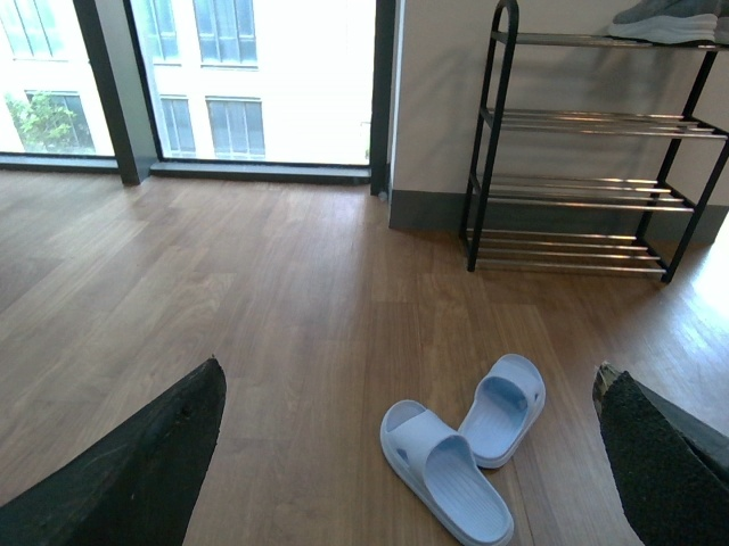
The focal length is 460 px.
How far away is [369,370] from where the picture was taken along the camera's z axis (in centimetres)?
81.7

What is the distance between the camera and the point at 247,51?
1.600 meters

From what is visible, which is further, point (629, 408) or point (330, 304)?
point (330, 304)

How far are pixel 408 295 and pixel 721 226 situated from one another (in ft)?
3.132

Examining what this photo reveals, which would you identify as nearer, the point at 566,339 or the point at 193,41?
the point at 566,339

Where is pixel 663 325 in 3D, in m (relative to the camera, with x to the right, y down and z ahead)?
(0.625, 0.099, 0.942)

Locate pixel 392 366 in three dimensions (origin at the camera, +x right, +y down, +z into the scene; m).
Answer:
(0.050, 0.160, 0.826)

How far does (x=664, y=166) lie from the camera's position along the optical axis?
3.823 ft

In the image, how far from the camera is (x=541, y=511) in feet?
1.983

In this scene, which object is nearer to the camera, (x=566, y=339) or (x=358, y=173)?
(x=566, y=339)

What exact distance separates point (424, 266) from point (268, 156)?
3.132 feet

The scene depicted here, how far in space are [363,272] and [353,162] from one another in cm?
80.9

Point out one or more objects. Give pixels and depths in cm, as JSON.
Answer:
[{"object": "grey sneaker", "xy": [670, 17], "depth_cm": 82.2}]

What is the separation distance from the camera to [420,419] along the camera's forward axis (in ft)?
2.121

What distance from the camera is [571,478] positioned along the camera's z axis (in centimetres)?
64.8

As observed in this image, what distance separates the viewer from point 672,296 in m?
1.041

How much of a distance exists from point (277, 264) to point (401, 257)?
31.7 cm

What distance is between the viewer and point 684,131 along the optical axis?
98.1 cm
